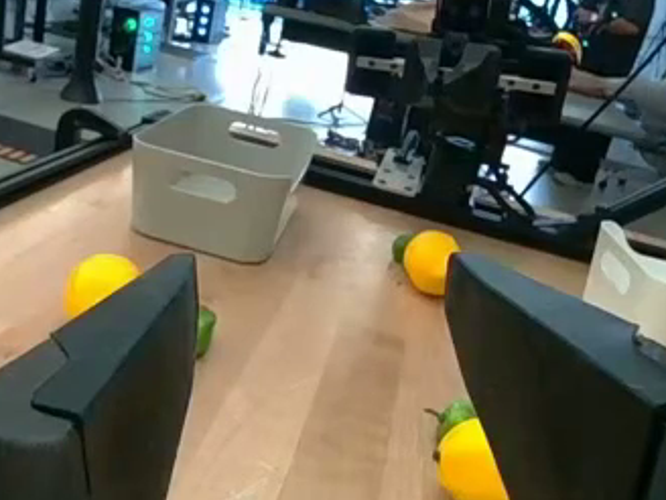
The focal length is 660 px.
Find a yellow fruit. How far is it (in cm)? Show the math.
Pixel: (106, 271)
Opposite edges: (65, 298), (126, 258)
Apparent size = √((126 - 65)² + (298 - 258)²) = 73 px
Real size ≈ 4.4 cm
Distance = focal length · real size / apparent size = 660 · 4.4 / 73 = 39.8 cm
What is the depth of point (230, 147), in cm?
72.4
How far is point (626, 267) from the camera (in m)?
0.521
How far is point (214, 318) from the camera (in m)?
0.426
